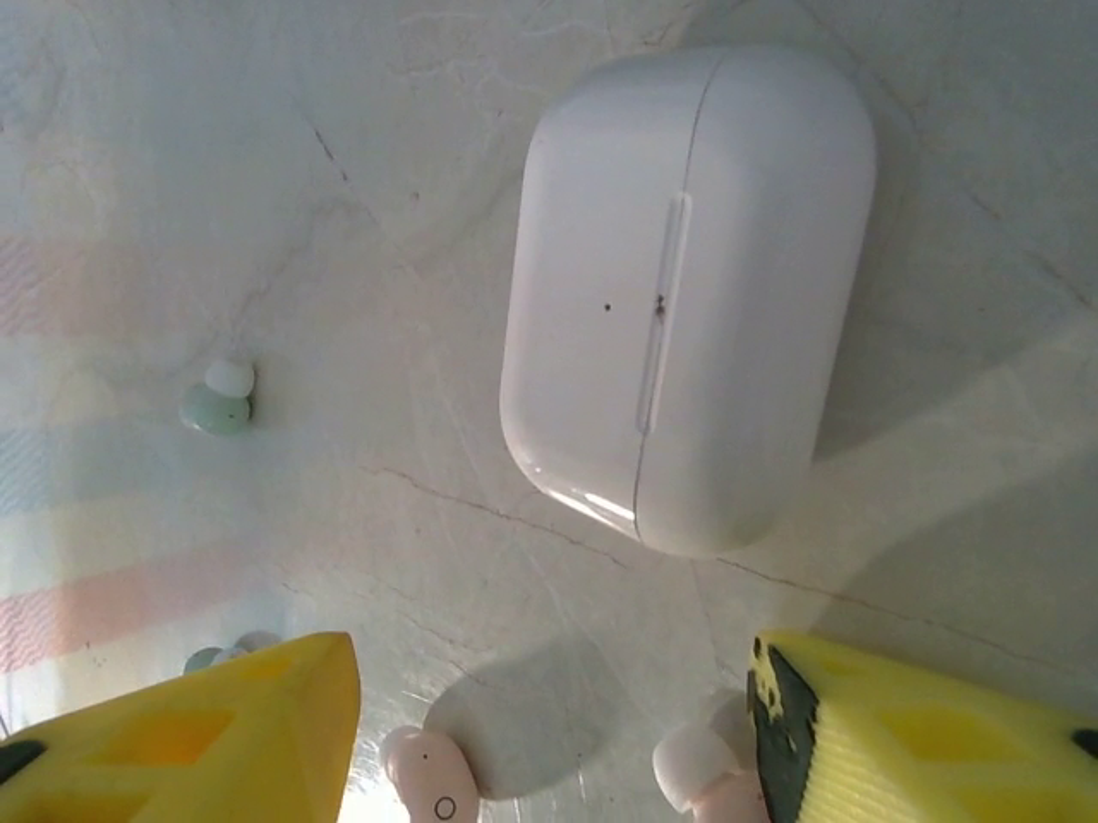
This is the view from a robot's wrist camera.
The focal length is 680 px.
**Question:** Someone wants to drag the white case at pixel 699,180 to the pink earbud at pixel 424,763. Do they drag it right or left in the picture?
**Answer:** Left

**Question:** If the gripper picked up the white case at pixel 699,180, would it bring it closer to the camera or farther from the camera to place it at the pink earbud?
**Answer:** Farther

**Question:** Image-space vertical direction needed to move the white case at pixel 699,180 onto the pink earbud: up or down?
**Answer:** Down

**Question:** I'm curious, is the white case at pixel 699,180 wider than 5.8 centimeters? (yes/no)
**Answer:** No

